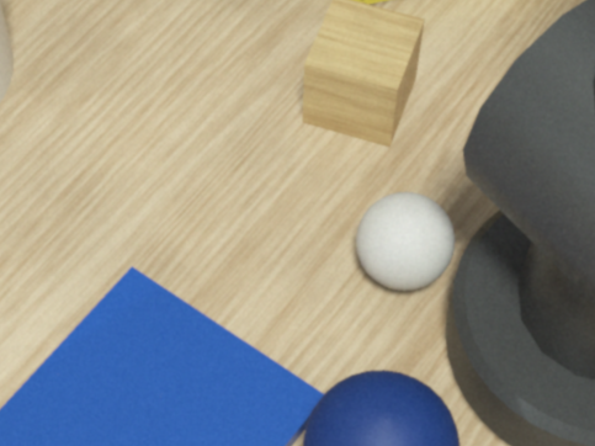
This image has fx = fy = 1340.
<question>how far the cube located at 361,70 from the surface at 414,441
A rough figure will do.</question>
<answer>~0.17 m</answer>
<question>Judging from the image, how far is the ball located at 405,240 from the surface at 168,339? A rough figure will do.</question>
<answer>~0.10 m</answer>
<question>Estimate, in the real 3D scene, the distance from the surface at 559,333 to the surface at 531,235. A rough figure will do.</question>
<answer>~0.05 m</answer>
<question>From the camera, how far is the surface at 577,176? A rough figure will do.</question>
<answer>~0.41 m</answer>
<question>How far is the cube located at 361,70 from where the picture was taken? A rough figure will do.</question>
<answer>~0.56 m</answer>
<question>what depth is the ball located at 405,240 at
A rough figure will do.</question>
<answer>~0.52 m</answer>
